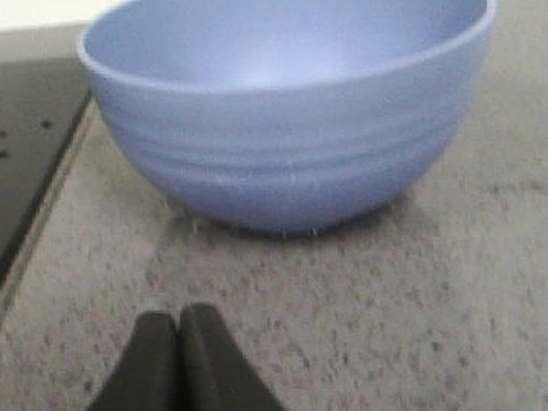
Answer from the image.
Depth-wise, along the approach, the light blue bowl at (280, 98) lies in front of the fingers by 105 millimetres.
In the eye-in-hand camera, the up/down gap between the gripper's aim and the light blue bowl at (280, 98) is 13 millimetres up.
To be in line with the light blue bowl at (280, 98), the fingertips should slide 28 millimetres right.
